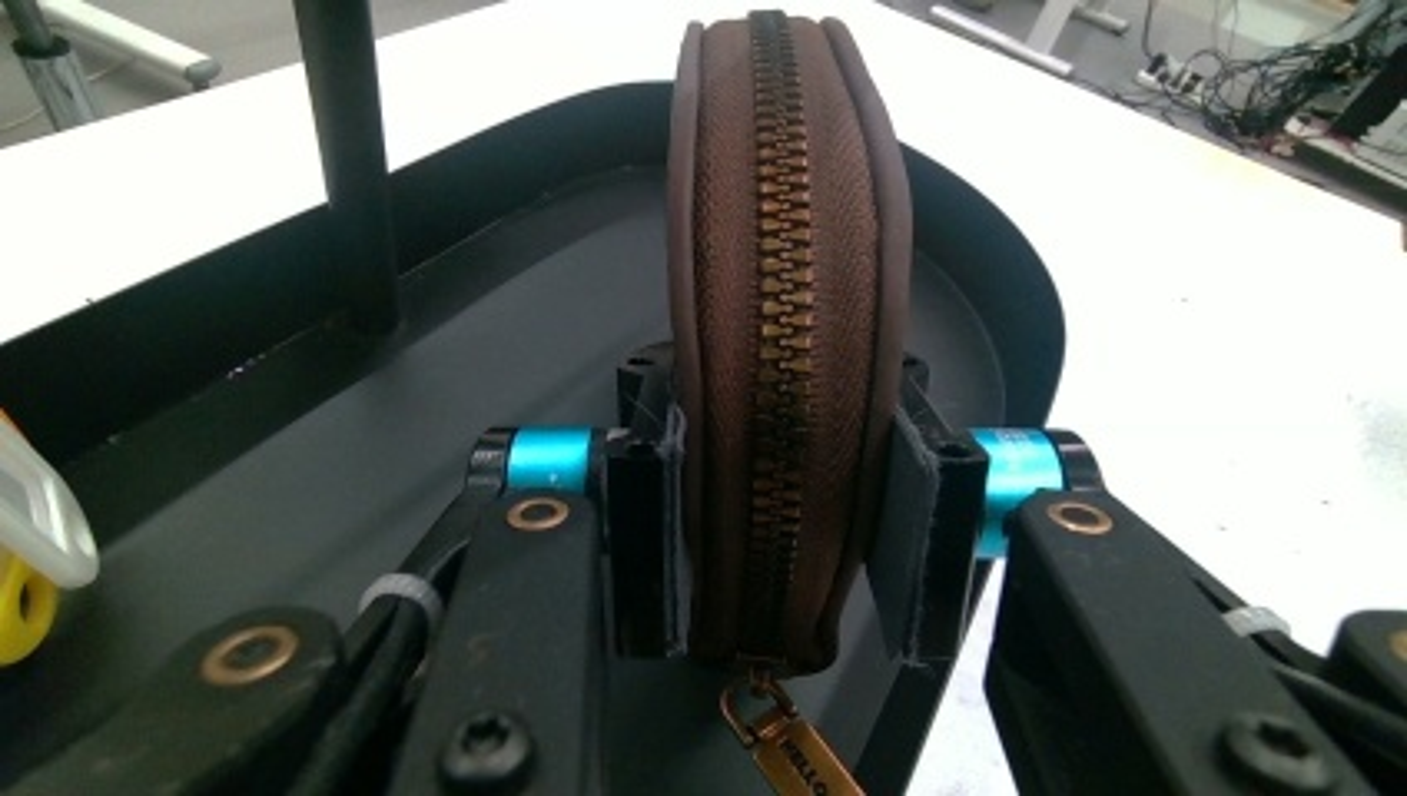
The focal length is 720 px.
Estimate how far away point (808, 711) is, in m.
0.13
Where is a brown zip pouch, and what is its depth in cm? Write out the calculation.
Pixel: (788, 184)
Edge pixels: (676, 347), (901, 341)
Span in pixels = sqrt((901 - 676)^2 + (347 - 341)^2) = 225 px
Real span ≈ 2.6 cm
Distance from the camera = focal length * real span / span in pixels = 720 * 2.6 / 225 = 8.3 cm
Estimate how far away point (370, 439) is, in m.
0.15
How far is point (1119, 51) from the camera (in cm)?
254.2
